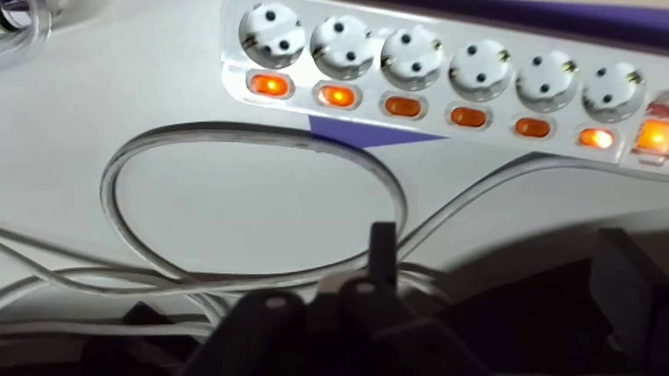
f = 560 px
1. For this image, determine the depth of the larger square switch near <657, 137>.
It's 338 millimeters away.
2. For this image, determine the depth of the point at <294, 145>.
It's 402 millimeters away.
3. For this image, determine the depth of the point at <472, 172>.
It's 406 millimeters away.
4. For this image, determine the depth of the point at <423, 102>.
It's 348 millimeters away.
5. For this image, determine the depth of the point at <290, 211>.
It's 436 millimeters away.
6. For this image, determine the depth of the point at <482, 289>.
It's 450 millimeters away.
